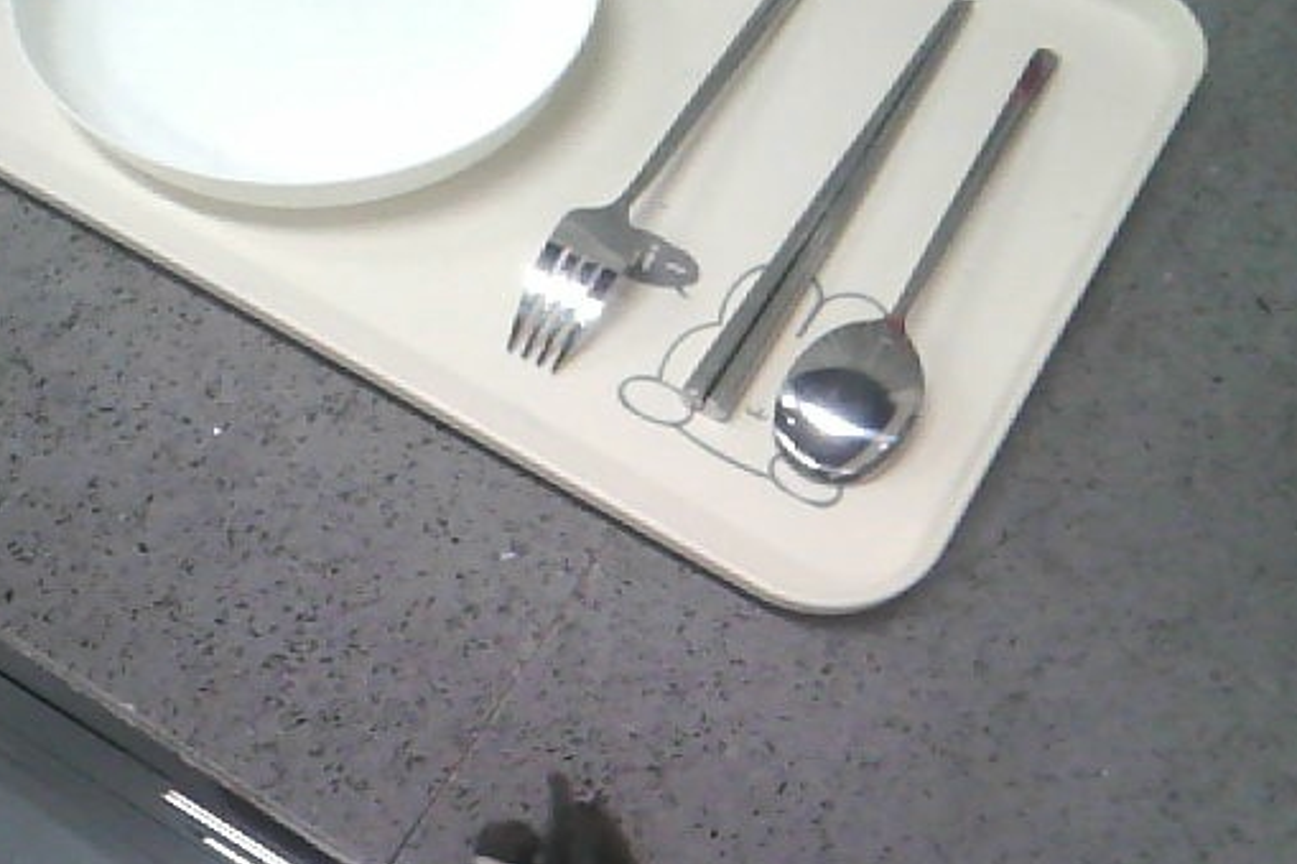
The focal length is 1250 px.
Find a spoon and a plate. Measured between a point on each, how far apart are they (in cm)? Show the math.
Spoon: at (854, 393), depth ≈ 33.9 cm
Plate: at (253, 95), depth ≈ 39.0 cm
Difference across the image ≈ 19.9 cm
Depth difference = 39.0 − 33.9 = 5.1 cm
Straight-line distance = √(difference across the image² + depth difference²) = √(19.9² + 5.1²) = 20.5 cm
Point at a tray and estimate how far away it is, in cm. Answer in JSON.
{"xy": [396, 286], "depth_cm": 36.4}
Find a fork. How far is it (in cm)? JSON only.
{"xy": [594, 248], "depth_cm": 35.6}
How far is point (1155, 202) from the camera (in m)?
0.388
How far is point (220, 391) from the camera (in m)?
0.350
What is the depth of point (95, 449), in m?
0.340
